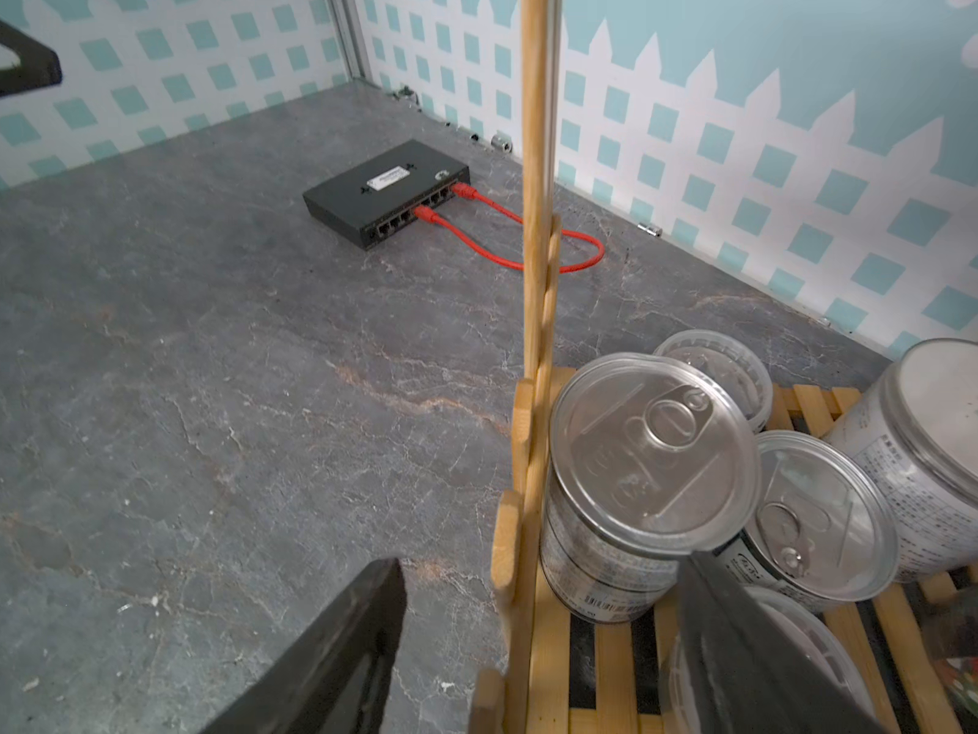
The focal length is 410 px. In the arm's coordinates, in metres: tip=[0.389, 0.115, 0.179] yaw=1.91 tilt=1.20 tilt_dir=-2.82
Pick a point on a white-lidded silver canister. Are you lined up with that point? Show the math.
White-lidded silver canister: pixel (652, 487)
Going straight down, the gripper lands at: (539, 609)
Error right in the picture ≈ 0.040 m
Error up in the picture ≈ 0.038 m
Picture right, in the arm's axes = (cos(yaw), sin(yaw)) = (cos(1.91), sin(1.91)) = (-0.333, 0.943)
Picture up, in the arm's axes = (-sin(yaw), cos(yaw)) = (-0.943, -0.333)
Move = error right × picture right + error up × picture up = 0.040 × (-0.333, 0.943) + 0.038 × (-0.943, -0.333) = (-0.049, 0.025) m
New position = tip + move = (0.389, 0.115) + (-0.049, 0.025) = (0.340, 0.140) m
Distance to move = √((-0.049)² + 0.025²) = 0.055 m
Lined up (within 0.02 m)? 0.055 ≥ 0.02, so no
